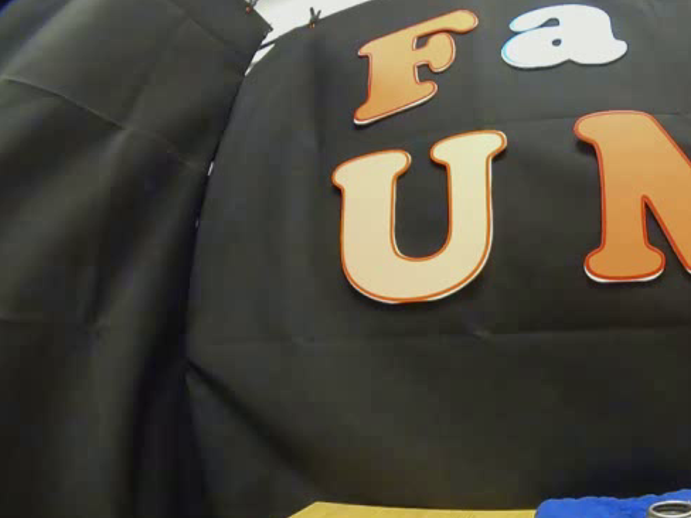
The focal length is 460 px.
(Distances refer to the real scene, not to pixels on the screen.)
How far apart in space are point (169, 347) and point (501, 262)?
0.659 metres

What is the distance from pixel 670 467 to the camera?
45.2 cm

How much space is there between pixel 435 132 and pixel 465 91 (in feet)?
0.352

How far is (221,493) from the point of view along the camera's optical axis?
813 mm

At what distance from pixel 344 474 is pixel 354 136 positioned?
2.253 feet

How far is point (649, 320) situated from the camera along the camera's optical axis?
507mm

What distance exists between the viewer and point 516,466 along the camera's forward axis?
22.21 inches

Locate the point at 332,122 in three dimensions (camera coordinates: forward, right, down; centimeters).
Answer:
(88.9, -4.6, -31.1)

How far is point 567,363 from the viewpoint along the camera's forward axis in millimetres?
555

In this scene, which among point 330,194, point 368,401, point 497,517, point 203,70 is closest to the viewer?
point 497,517

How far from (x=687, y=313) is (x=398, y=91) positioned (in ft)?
2.228

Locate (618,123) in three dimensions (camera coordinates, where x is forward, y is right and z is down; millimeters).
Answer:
(584, 387, -261)

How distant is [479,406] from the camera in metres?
0.606

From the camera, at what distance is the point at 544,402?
0.561 metres

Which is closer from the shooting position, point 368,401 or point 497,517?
point 497,517

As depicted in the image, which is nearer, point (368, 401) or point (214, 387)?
point (368, 401)

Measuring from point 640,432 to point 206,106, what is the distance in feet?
3.863

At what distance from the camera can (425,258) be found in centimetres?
69.5

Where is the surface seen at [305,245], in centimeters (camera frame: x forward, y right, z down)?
(82.0, -7.4, -2.9)

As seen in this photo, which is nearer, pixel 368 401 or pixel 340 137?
pixel 368 401

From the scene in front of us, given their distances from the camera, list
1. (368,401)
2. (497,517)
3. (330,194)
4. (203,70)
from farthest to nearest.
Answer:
(203,70)
(330,194)
(368,401)
(497,517)

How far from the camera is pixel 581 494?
0.507 meters

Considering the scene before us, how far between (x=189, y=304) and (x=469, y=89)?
2.356 feet
